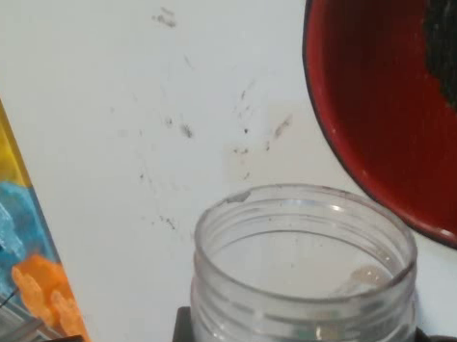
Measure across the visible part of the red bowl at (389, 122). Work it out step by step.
Real size ~ 5.7 cm
Edge pixels: (334, 153), (447, 106)
Size in pixels = sqrt((447 - 334)**2 + (153 - 106)**2) = 122 px
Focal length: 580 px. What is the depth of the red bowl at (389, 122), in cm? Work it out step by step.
Depth = focal length * real size / size in pixels = 580 * 5.7 / 122 = 27.1 cm
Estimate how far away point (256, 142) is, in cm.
37.9
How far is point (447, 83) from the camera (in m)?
0.26
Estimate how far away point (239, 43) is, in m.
0.35
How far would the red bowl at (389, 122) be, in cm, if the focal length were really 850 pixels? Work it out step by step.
Depth = focal length * real size / size in pixels = 850 * 5.7 / 122 = 39.7 cm
